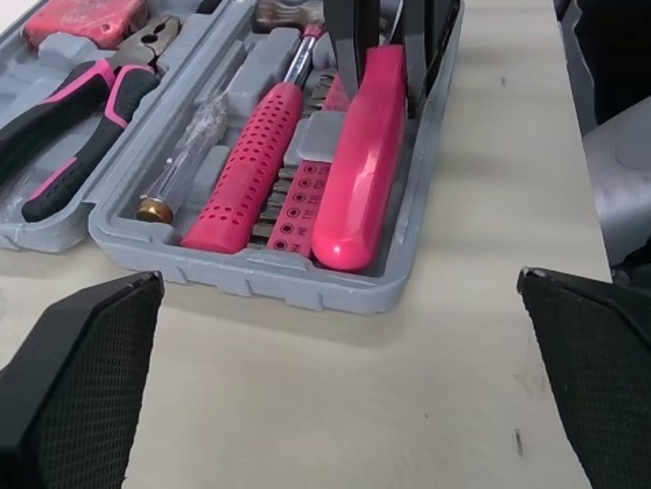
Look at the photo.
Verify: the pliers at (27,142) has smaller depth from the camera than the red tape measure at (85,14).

yes

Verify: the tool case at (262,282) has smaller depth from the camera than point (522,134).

yes

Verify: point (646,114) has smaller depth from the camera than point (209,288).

no

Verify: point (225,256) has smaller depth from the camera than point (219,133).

yes

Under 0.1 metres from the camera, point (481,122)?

no

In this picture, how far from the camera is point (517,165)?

around 0.224 metres

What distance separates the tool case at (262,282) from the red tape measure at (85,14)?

around 0.208 metres

